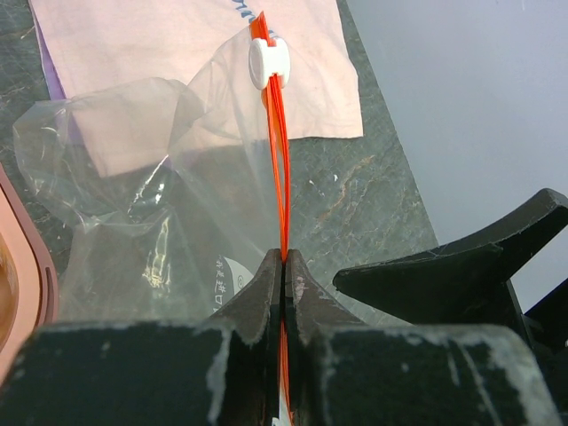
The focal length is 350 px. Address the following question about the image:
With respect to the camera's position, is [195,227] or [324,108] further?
[324,108]

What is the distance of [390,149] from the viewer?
0.59 meters

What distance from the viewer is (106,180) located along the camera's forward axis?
32.7 centimetres

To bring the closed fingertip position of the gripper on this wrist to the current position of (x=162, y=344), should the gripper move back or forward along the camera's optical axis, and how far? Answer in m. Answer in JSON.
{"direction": "back", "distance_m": 0.117}

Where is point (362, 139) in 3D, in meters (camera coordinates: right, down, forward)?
(0.117, -0.116, 0.553)

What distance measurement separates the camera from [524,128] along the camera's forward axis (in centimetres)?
49.9

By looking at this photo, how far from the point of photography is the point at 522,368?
3.1 centimetres

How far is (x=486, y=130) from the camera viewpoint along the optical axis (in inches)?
21.16

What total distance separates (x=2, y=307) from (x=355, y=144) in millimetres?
478

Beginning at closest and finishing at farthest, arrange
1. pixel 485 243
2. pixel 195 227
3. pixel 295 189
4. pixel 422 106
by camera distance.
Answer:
pixel 485 243, pixel 195 227, pixel 295 189, pixel 422 106

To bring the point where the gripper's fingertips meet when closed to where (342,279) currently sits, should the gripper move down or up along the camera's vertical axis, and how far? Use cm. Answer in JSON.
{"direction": "down", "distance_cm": 2.0}

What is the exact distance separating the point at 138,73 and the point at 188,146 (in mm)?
90

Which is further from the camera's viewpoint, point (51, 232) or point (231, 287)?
point (231, 287)

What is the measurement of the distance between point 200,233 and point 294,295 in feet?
0.97

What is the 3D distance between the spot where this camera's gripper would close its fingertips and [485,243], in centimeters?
10.3

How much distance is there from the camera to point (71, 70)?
0.32m

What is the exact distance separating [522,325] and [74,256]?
0.33 m

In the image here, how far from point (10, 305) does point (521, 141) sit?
0.60 metres

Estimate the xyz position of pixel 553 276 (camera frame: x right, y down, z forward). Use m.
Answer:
(0.405, 0.098, 0.525)

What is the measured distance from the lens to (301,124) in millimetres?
472

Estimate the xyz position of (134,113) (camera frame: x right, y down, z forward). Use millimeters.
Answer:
(-157, -101, 348)

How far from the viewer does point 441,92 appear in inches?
22.56

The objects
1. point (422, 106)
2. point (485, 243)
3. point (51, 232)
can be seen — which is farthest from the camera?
point (422, 106)

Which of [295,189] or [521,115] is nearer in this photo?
[295,189]

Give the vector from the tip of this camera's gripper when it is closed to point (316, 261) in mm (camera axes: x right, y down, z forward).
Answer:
(37, 44, 299)

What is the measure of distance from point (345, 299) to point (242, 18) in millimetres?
385

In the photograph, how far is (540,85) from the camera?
0.47 metres
